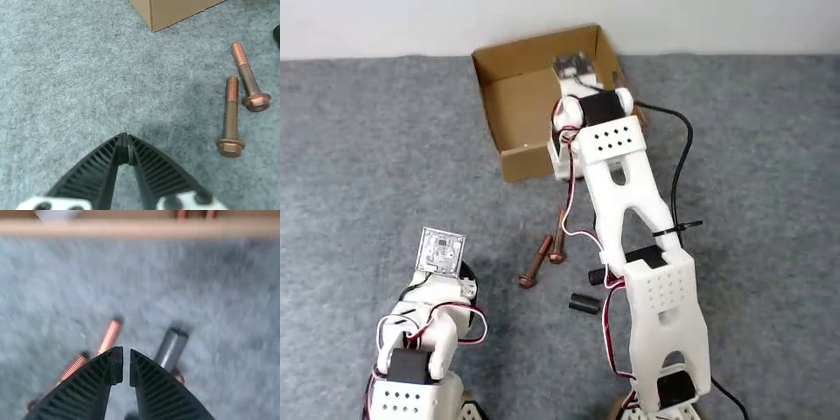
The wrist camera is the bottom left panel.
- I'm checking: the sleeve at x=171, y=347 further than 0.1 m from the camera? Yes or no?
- yes
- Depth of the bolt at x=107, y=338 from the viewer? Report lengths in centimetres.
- ~18.9 cm
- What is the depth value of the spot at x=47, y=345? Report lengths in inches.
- ~7.9 in
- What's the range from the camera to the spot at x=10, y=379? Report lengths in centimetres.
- ~20.9 cm
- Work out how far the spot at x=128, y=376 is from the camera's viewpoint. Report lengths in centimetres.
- ~20.7 cm
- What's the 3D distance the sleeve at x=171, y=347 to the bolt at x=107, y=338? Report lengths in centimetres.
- ~5.1 cm
